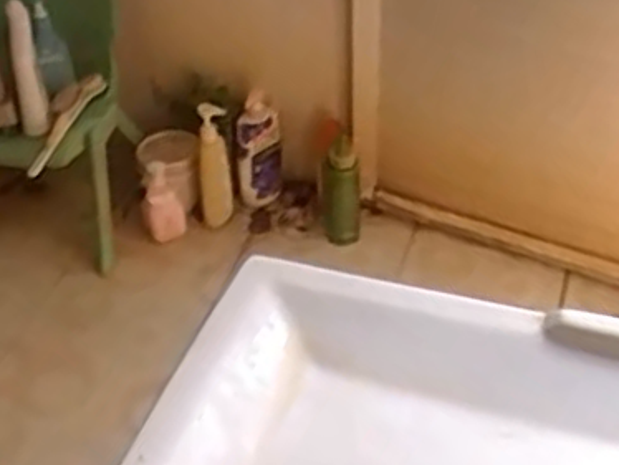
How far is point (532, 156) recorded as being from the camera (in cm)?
163.9

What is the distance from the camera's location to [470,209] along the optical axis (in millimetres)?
1726

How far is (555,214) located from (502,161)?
13.2cm

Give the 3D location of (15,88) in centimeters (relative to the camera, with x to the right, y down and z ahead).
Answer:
(-49.6, -24.3, 160.0)

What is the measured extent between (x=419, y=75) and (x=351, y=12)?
0.161 metres

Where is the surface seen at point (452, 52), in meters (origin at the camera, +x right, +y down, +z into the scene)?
(0.245, -0.308, 1.600)

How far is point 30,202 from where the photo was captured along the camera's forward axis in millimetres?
1815

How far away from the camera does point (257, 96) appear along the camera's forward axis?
1769 mm

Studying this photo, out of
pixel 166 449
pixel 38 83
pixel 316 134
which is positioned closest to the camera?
pixel 166 449

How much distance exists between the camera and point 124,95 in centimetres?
188.2

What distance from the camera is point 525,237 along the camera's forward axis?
1.698 metres

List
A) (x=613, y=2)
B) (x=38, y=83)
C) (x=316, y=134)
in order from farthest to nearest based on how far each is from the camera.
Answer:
(x=316, y=134) > (x=38, y=83) > (x=613, y=2)

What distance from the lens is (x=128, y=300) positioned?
67.45 inches

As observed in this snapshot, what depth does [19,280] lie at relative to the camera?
1.752 meters

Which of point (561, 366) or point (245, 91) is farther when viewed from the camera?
point (245, 91)

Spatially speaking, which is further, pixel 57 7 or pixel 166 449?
pixel 57 7

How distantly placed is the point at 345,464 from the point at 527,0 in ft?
3.741

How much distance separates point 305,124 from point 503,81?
402mm

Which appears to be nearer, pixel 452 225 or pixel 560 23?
pixel 560 23

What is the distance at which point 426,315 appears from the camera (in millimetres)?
587

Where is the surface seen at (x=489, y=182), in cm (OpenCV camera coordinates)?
(32.5, -9.0, 169.3)

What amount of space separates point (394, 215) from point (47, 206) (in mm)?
661

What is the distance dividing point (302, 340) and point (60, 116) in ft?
3.832
